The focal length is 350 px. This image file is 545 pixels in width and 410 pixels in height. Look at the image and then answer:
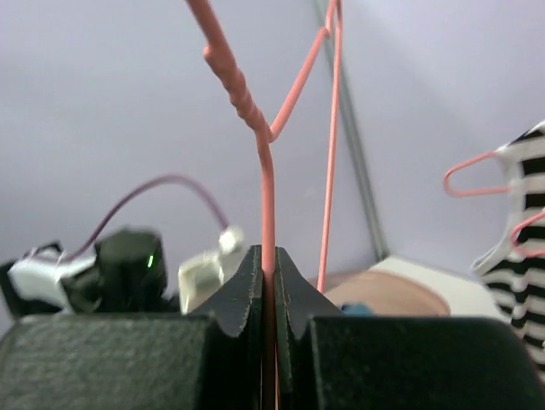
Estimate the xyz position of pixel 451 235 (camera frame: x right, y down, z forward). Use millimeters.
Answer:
(445, 76, 872)

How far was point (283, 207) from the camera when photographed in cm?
97.4

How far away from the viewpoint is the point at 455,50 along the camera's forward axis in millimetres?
688

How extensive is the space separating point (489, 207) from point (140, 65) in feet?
2.691

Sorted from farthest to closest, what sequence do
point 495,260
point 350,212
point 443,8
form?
1. point 350,212
2. point 443,8
3. point 495,260

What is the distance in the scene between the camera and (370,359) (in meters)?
0.032

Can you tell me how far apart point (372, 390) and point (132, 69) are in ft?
2.834

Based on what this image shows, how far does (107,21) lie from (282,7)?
0.428m

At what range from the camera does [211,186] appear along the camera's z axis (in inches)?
34.62

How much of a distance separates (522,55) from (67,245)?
3.098 ft

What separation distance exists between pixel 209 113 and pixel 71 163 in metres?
0.324

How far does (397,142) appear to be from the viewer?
2.989ft

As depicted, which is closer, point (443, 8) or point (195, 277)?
point (195, 277)

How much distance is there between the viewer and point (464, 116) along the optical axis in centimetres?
72.1

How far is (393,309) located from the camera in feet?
2.535

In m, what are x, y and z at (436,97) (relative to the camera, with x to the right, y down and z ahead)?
(0.356, -0.232, 0.761)

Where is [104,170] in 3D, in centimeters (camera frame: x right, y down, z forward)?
(-36.8, -7.5, 77.0)

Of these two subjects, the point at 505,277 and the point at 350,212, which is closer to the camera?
the point at 505,277

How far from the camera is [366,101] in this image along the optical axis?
0.951m

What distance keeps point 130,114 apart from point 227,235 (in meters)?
0.591

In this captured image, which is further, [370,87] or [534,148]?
[370,87]

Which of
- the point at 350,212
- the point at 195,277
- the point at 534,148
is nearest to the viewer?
the point at 195,277

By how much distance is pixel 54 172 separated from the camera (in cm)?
72.9
